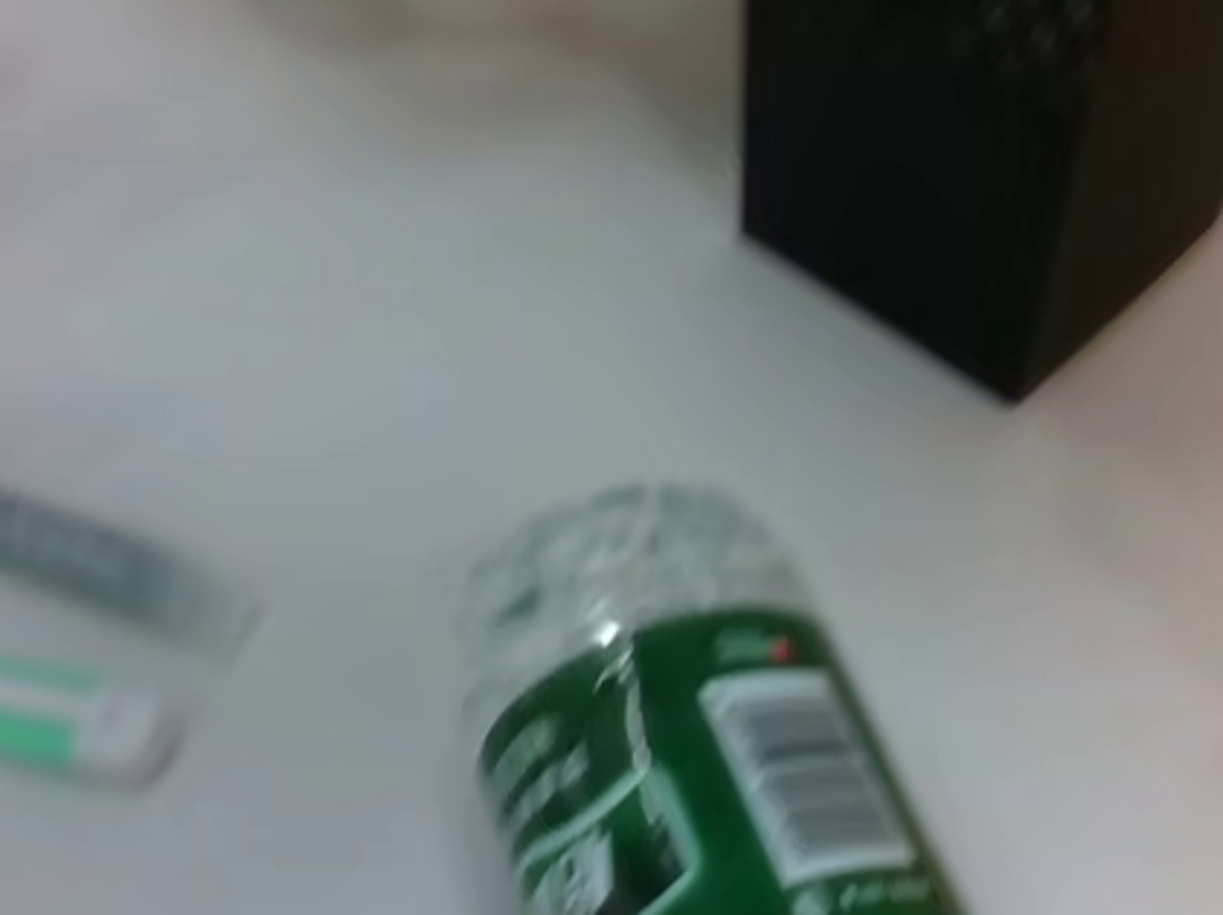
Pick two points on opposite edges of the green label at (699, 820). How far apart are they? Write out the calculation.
Real size ~ 5.4 cm
Edges: (520, 892), (879, 749)
Apparent size = sqrt((879 - 520)**2 + (892 - 749)**2) = 386 px
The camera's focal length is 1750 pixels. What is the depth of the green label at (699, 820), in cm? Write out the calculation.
Depth = focal length * real size / apparent size = 1750 * 5.4 / 386 = 24.5 cm
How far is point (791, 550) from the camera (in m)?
0.328
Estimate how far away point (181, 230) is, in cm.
38.2
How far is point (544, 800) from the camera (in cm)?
24.5
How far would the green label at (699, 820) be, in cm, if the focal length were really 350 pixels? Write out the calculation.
Depth = focal length * real size / apparent size = 350 * 5.4 / 386 = 4.9 cm
